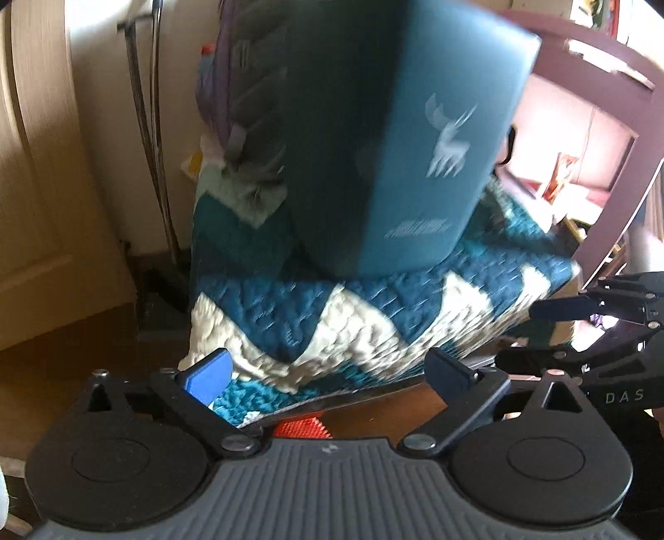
**Question:** Can you see whether the spot at (218, 145) or the quilt located at (332, 324) is farther from the camera?
**Answer:** the spot at (218, 145)

**Question:** Where along the depth axis is the spot at (120, 357), counting from the camera?
**Answer:** 61.1 cm

**Question:** Please report the distance between the lens and the spot at (395, 89).
**Answer:** 18.0 cm

**Question:** Which is at less depth: the spot at (548, 197) or the spot at (279, 442)?
**Answer:** the spot at (279, 442)

